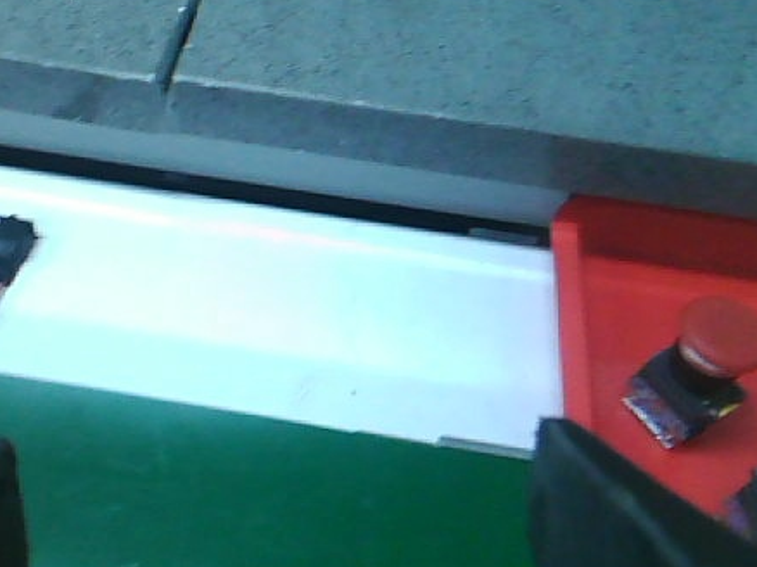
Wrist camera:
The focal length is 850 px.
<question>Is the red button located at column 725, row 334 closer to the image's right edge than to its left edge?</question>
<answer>yes</answer>
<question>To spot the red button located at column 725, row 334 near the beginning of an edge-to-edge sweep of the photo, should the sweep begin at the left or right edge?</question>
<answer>right</answer>
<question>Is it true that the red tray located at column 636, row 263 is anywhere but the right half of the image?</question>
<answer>no</answer>
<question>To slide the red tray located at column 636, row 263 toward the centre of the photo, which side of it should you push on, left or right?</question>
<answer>right</answer>
